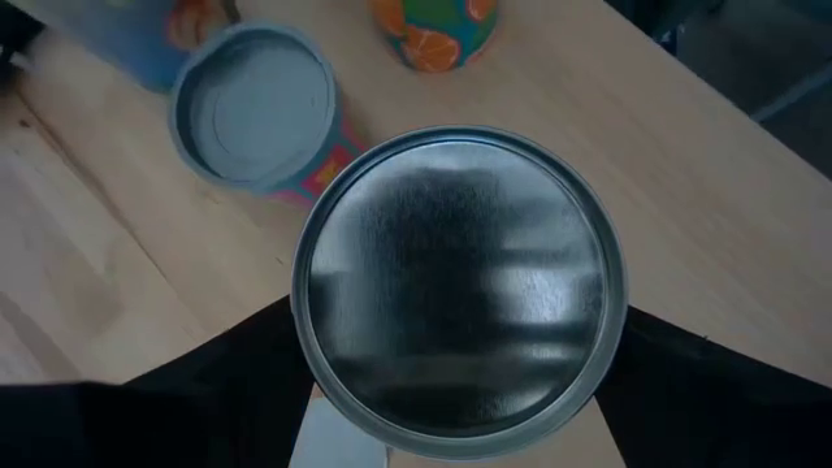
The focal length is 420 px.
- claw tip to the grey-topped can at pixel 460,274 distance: 0.03m
